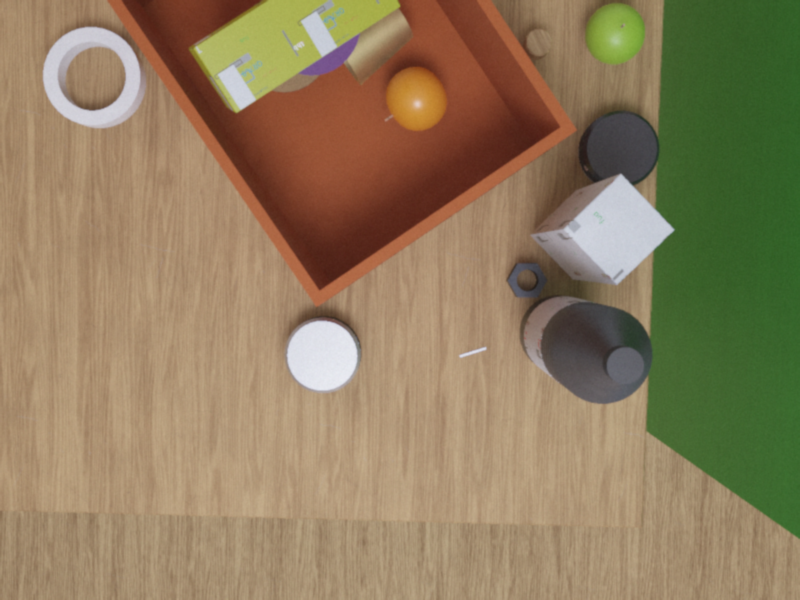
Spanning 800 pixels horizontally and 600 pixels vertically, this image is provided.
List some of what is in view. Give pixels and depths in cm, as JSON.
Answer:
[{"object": "can", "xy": [619, 147], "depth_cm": 99.3}]

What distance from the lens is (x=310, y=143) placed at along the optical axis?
40.31 inches

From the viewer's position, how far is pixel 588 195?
0.88m

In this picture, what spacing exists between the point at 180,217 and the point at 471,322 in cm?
35.4

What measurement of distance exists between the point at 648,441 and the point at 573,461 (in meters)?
0.95

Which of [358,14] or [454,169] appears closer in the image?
[358,14]

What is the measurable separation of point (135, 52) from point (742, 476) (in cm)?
95.0

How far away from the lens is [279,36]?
0.83 m

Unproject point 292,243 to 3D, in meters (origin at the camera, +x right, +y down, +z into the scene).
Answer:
(-0.108, -0.057, 0.910)

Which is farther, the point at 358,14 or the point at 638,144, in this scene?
the point at 638,144

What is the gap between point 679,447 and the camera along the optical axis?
150.9cm

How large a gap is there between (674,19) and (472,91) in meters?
0.76

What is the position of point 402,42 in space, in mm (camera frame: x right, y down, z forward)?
(3, -278, 975)

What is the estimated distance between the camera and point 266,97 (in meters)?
1.02

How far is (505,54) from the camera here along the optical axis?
0.88 meters

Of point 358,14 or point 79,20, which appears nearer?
point 358,14

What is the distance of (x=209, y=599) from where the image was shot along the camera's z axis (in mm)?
1948

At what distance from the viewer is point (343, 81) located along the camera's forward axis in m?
1.02
